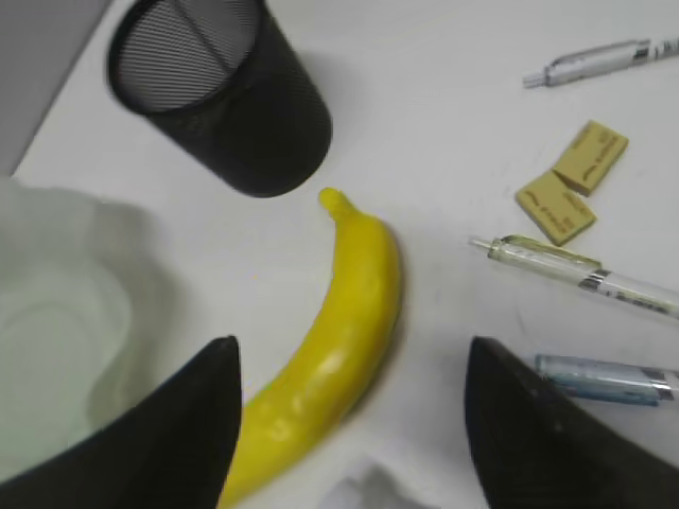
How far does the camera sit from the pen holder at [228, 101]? 23.3 centimeters
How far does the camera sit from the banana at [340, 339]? 24.7 centimeters
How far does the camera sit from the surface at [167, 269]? 32.6 centimeters
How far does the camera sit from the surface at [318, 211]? 30.7 centimeters
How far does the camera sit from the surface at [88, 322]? 31.3 centimeters
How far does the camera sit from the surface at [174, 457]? 8.0 centimeters
